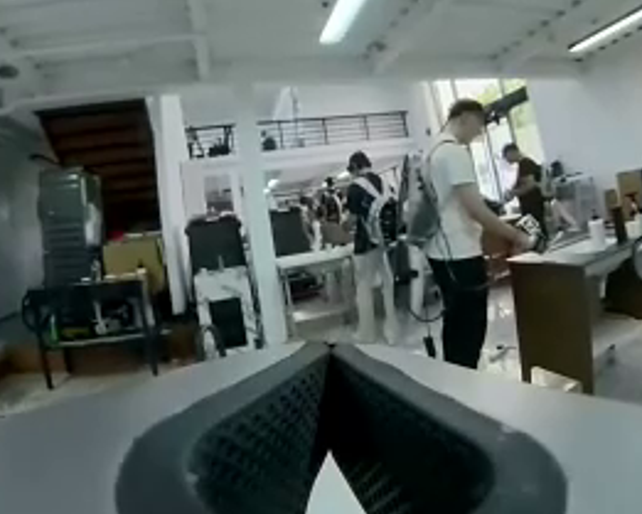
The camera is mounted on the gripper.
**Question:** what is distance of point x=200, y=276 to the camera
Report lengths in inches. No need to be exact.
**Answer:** 114 in

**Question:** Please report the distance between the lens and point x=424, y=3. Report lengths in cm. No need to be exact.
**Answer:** 240 cm

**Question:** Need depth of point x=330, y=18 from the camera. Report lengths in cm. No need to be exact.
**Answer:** 216 cm

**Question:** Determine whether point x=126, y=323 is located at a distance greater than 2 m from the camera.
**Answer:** yes

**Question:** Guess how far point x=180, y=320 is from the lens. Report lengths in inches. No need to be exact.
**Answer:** 131 in

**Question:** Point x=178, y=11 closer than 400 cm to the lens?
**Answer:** yes

